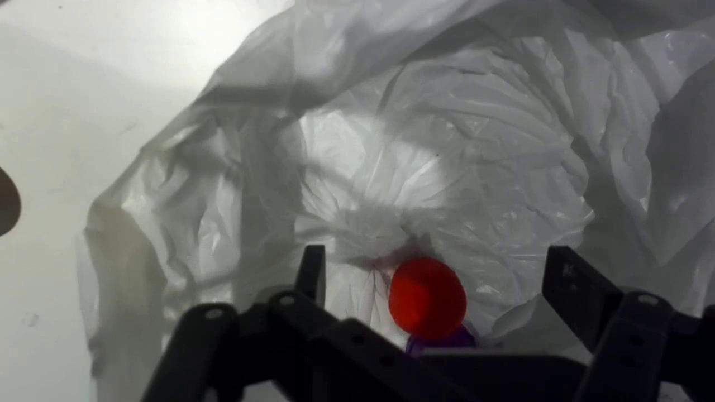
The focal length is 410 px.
[request] will need to grip the red ball, how wide is it
Measure in inches. Roughly is fine. Tell me briefly.
[reply] 2 inches
